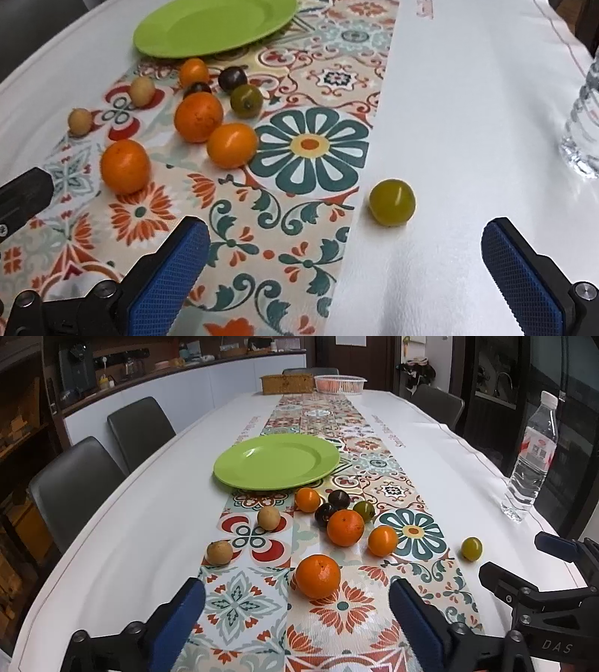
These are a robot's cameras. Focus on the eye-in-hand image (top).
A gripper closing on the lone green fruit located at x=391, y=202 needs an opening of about 3 centimeters.
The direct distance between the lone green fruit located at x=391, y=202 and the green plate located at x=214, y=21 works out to 35 centimeters.
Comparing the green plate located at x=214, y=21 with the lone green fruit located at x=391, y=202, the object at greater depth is the green plate.
